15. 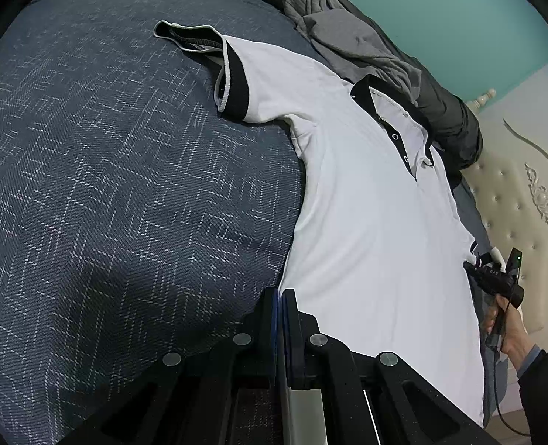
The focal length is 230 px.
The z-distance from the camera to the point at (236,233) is 109mm.
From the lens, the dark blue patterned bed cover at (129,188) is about 85mm away.
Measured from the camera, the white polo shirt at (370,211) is 175mm away.
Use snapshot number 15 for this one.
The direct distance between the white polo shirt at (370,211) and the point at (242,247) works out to 117mm.
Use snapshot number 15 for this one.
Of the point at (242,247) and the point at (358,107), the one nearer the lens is the point at (242,247).
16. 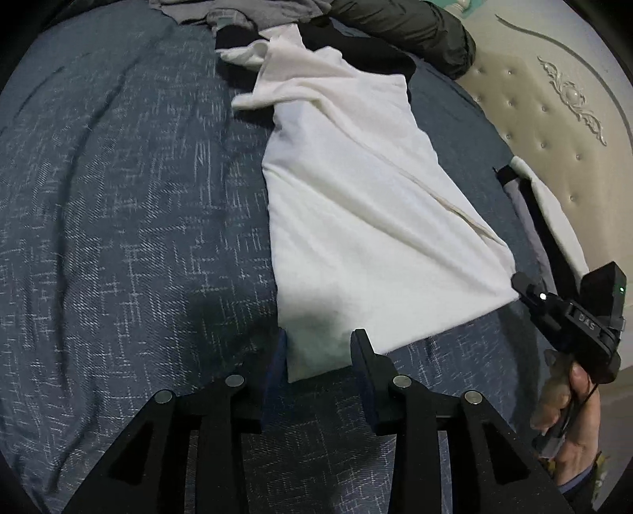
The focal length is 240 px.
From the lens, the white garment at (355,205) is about 169mm away.
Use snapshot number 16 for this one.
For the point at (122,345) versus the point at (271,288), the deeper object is the point at (271,288).
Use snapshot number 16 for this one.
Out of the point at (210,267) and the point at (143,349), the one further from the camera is the point at (210,267).
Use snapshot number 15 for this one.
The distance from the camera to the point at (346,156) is 185mm.
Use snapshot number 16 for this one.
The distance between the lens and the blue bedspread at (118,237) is 97mm.
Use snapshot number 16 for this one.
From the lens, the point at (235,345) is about 114mm away.
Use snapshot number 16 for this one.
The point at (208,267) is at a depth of 118mm.
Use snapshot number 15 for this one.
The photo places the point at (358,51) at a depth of 386mm.
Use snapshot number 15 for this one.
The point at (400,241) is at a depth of 192mm.
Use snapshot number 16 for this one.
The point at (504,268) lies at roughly 192mm from the camera.
